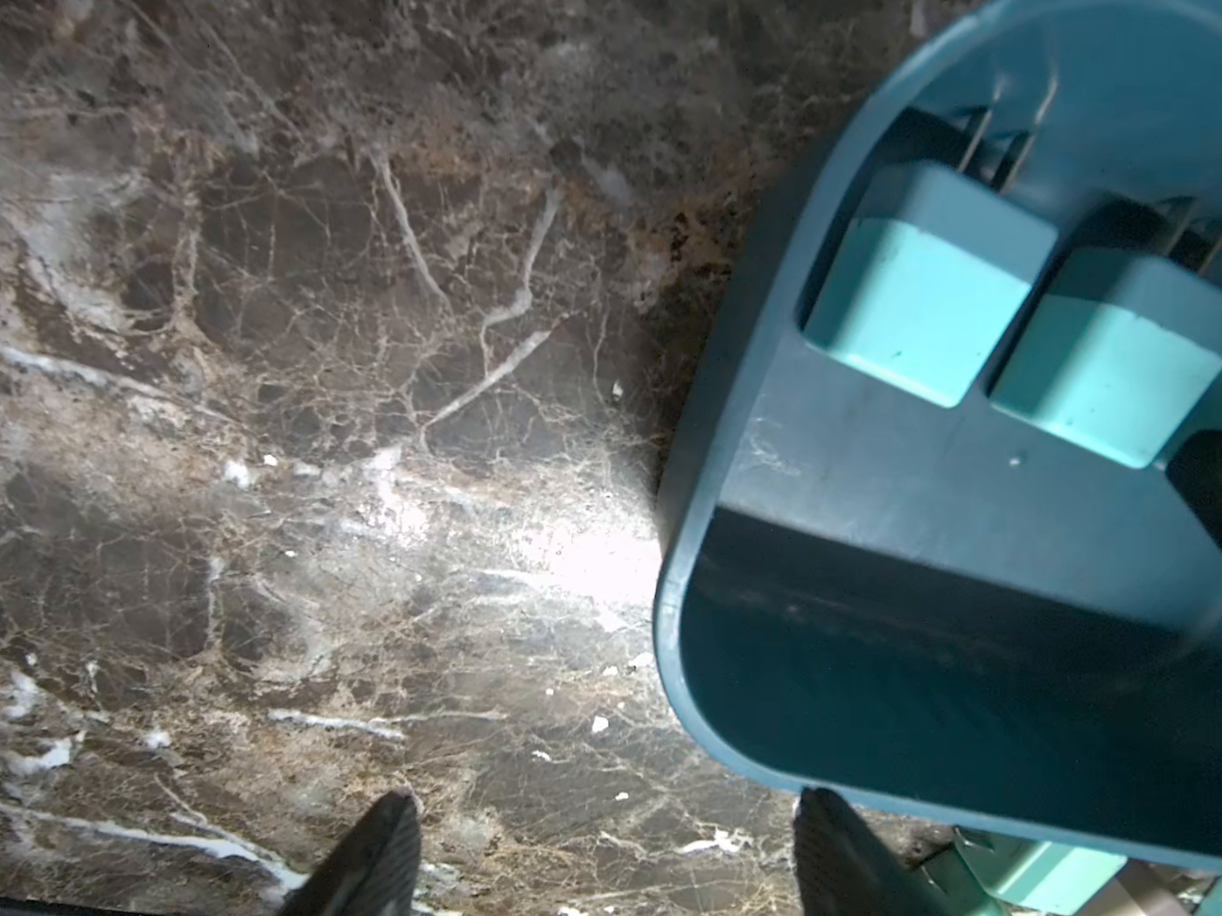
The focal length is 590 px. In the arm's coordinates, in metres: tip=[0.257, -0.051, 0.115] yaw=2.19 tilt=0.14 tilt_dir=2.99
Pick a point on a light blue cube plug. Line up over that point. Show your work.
Light blue cube plug: pixel (941, 255)
Going straight down, the gripper lands at: (571, 536)
Gap right in the image ~ 0.086 m
Gap up in the image ~ 0.079 m
Image right, in the arm's axes = (cos(yaw), sin(yaw)) = (cos(2.19), sin(2.19)) = (-0.580, 0.814)
Image up, in the arm's axes = (-sin(yaw), cos(yaw)) = (-0.814, -0.580)
Move = gap right * image right + gap up * image up = 0.086 * (-0.580, 0.814) + 0.079 * (-0.814, -0.580) = (-0.114, 0.024) m
New position = tip + move = (0.257, -0.051) + (-0.114, 0.024) = (0.143, -0.027) m
Length of the move = sqrt((-0.114)**2 + 0.024**2) = 0.116 m
Already lined up (within 0.02 m)? 0.116 >= 0.02, so no
